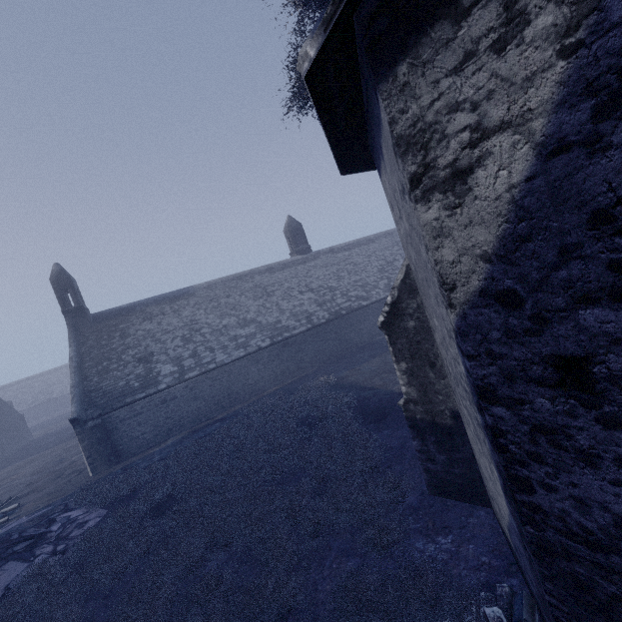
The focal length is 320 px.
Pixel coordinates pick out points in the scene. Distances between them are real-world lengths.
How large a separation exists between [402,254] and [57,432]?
143 ft

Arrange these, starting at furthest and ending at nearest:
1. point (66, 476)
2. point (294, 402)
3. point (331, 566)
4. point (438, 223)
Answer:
point (66, 476) > point (294, 402) > point (331, 566) > point (438, 223)

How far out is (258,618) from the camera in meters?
5.41

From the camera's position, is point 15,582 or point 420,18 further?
point 15,582

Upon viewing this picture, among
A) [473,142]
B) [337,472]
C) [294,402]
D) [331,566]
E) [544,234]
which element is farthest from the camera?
[294,402]

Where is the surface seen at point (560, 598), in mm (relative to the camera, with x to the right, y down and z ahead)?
(2425, 2795, 3068)

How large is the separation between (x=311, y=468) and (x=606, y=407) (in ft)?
27.7

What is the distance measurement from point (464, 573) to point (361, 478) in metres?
2.96

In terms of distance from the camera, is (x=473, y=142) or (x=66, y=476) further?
(x=66, y=476)

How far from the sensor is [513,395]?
2800 mm

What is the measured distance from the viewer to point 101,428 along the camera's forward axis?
17142mm

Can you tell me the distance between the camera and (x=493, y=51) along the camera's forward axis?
2120mm

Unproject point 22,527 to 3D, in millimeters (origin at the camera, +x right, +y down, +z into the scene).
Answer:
(-11224, 8436, 12413)

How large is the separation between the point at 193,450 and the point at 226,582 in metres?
8.82

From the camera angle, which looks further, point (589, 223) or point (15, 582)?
point (15, 582)

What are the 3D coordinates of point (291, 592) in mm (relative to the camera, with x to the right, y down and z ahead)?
(-358, 5060, 5698)

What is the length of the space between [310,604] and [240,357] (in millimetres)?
16293

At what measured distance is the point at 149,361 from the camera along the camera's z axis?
66.3 feet

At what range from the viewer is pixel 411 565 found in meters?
5.52

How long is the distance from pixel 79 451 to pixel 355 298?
23.8 m

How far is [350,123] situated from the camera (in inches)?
180

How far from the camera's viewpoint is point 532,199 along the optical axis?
220 centimetres

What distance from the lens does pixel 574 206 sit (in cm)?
202
